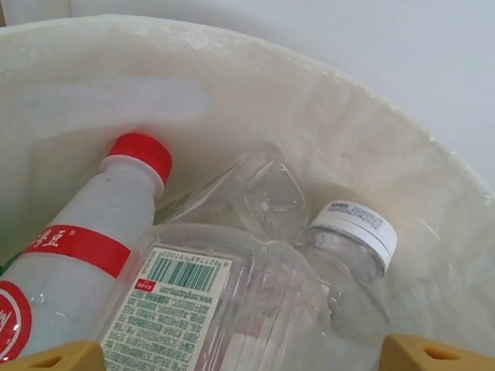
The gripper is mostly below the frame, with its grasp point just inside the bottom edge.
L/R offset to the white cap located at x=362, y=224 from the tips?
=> right 0.052 m
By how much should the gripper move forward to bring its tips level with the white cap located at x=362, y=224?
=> 0.087 m
